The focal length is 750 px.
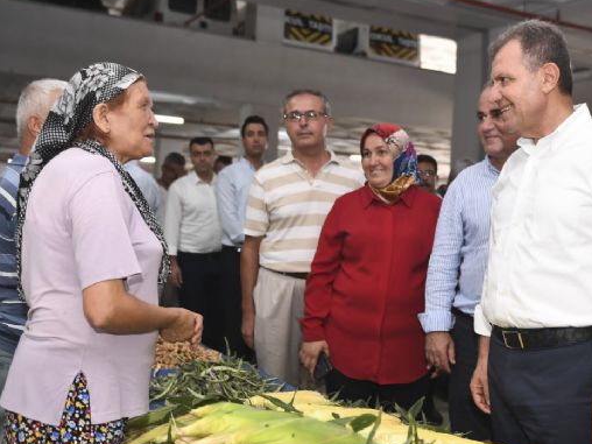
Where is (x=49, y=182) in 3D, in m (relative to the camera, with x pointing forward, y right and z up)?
(1.62, -0.53, 0.09)

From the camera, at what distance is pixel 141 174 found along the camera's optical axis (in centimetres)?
487

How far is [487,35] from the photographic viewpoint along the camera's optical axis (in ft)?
29.3

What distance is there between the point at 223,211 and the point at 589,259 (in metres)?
3.82

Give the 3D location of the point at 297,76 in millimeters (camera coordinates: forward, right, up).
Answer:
(11540, 27, 2223)

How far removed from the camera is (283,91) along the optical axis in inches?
449

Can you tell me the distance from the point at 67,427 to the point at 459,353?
5.13 ft

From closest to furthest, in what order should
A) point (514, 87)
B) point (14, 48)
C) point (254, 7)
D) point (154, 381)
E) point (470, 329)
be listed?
1. point (514, 87)
2. point (154, 381)
3. point (470, 329)
4. point (14, 48)
5. point (254, 7)

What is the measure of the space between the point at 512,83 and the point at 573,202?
334mm

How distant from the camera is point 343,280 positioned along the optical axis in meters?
2.86

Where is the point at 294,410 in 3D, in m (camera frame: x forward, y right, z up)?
(1.62, 0.00, -0.41)

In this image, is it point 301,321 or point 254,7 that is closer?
point 301,321

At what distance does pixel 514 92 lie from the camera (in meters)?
1.89

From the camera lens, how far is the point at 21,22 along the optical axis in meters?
9.40

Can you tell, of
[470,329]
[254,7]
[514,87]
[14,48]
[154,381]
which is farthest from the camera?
[254,7]

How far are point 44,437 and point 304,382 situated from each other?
6.09 ft

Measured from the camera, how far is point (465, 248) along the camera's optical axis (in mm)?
2721

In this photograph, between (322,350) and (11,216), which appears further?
(322,350)

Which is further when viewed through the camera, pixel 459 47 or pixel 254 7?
pixel 254 7

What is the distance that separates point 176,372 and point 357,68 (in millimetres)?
10153

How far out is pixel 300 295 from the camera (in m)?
3.35

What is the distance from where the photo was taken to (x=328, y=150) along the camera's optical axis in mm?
3482

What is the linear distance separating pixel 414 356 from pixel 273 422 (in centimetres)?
153
